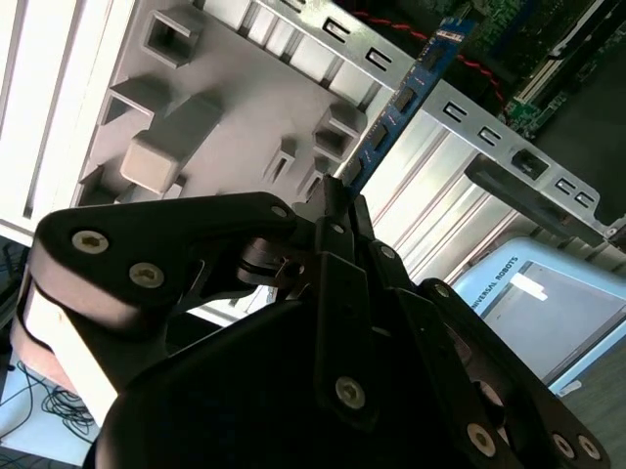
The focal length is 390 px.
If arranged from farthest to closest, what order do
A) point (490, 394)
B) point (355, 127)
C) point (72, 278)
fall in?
point (355, 127)
point (490, 394)
point (72, 278)

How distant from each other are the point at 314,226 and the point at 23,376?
6.439 ft

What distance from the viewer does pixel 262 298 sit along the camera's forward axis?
0.463 metres

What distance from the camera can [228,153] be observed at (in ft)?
1.194

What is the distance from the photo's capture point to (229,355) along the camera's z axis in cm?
7.0

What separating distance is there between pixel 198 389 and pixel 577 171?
12.77 inches

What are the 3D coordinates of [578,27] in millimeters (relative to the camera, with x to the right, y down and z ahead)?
(166, -127, 239)

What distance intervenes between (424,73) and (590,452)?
0.126m

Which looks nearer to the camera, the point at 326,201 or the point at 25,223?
the point at 326,201

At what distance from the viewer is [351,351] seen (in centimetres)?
7.5

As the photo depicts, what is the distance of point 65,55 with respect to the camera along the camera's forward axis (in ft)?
1.055

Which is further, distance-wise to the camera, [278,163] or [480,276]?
[480,276]

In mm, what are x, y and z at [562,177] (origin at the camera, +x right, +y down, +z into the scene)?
(129, -28, 197)

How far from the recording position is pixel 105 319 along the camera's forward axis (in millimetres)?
70

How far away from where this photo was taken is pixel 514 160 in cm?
19.3

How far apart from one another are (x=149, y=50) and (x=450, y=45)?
0.230 meters

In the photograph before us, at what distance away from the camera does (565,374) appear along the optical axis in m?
0.498

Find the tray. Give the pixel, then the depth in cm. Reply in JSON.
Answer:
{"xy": [225, 87], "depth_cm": 33.3}
